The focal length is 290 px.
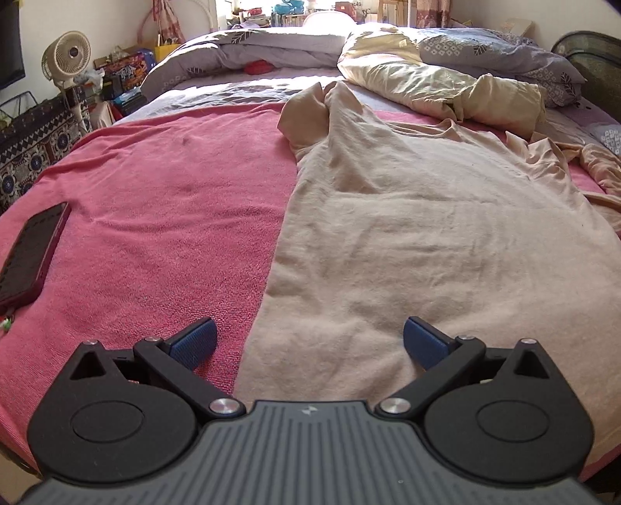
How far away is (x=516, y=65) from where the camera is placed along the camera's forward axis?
741 mm

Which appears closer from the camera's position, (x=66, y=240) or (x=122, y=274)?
(x=122, y=274)

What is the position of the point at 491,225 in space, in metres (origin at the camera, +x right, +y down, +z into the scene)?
(0.154, -0.024, 0.213)

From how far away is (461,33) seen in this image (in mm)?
889

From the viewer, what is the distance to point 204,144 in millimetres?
365

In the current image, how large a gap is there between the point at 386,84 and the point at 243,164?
0.457m

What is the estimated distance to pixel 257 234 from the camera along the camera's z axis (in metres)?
0.212

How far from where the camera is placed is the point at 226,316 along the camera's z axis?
0.158 m

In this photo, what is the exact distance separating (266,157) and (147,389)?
0.981 ft

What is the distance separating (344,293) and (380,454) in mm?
121

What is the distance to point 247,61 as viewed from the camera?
2.824 ft

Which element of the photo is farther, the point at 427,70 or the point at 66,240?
the point at 427,70

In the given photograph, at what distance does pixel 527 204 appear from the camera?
0.806ft

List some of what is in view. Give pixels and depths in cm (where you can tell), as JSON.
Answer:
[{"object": "dark phone", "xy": [30, 256]}, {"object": "cream duvet", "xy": [446, 85], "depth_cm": 50.1}, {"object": "beige T-shirt", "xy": [419, 225], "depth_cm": 21.3}, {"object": "fan", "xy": [65, 62]}, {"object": "pink blanket", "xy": [163, 217], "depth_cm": 23.5}]

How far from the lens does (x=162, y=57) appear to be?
5.254 feet

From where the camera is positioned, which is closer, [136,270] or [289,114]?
[136,270]

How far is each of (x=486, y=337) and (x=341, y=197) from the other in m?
0.164

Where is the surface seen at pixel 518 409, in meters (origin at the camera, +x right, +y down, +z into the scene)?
(0.050, 0.038, 0.049)
